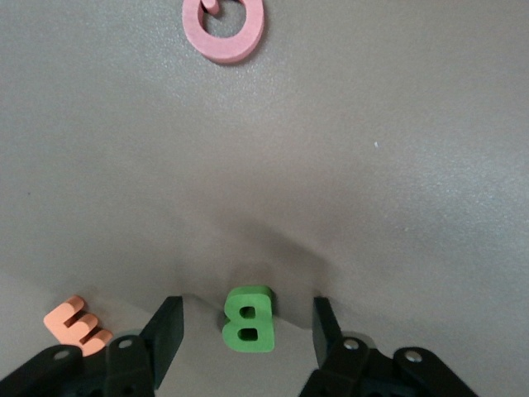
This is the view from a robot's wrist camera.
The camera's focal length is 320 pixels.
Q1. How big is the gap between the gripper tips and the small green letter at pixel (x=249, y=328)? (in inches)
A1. 0.2

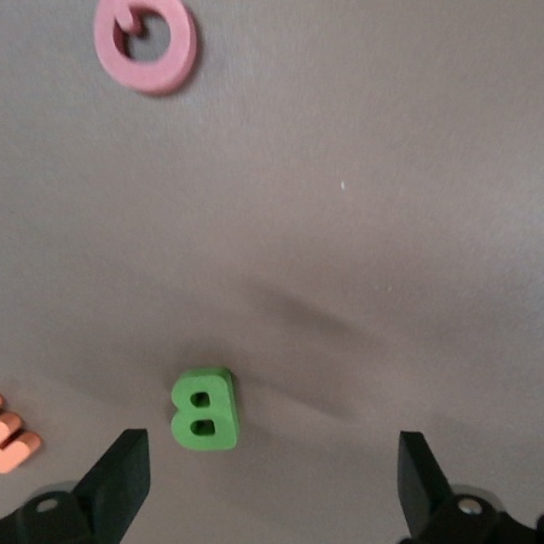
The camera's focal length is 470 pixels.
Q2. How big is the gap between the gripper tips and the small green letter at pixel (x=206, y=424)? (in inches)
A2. 1.4

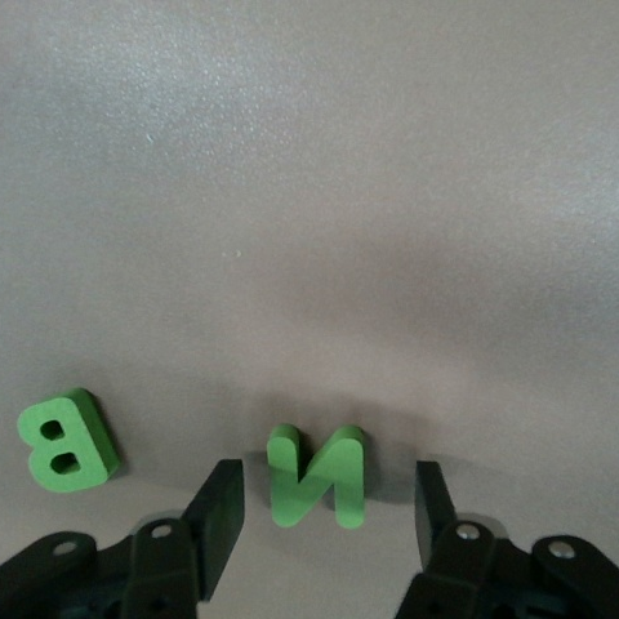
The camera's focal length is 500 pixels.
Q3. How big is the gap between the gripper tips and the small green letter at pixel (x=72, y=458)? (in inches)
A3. 3.4

